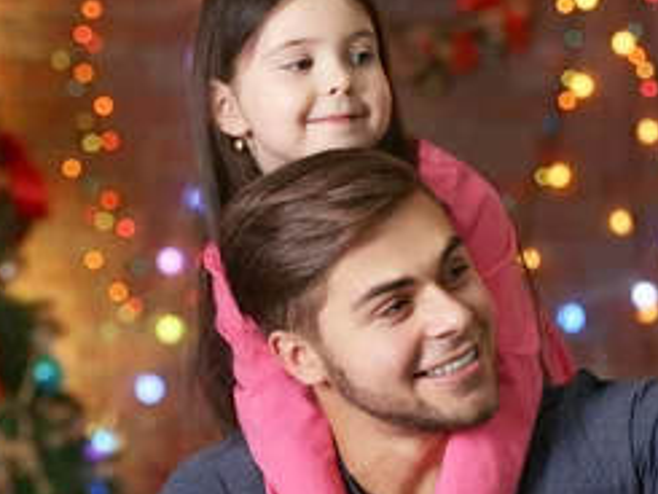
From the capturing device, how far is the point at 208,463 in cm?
200

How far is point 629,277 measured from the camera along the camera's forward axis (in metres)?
4.82

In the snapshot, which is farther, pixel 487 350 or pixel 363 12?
pixel 363 12

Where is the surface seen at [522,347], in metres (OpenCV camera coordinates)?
(0.17, 0.09, 2.07)

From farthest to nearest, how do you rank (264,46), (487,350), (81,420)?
(81,420)
(264,46)
(487,350)

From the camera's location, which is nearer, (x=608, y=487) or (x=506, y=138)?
(x=608, y=487)

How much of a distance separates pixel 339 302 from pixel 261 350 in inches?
10.3

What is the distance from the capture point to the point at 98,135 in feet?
16.1

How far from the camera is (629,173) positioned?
480 cm

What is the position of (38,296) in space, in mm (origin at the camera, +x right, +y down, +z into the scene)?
(-591, 102, 4901)

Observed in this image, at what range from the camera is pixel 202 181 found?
233cm

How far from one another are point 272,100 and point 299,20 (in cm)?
8

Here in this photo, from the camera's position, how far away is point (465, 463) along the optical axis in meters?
1.85

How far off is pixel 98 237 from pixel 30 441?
2.77ft

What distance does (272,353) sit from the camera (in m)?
2.00

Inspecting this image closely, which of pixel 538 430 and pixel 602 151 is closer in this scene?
pixel 538 430

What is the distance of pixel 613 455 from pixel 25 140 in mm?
3165

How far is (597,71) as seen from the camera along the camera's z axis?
4807 mm

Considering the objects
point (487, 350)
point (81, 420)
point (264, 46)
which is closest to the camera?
point (487, 350)

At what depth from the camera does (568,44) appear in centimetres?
477

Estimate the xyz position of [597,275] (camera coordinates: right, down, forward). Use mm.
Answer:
(544, 57, 4811)

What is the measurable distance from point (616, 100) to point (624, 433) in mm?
2974

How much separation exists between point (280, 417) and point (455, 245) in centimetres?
23
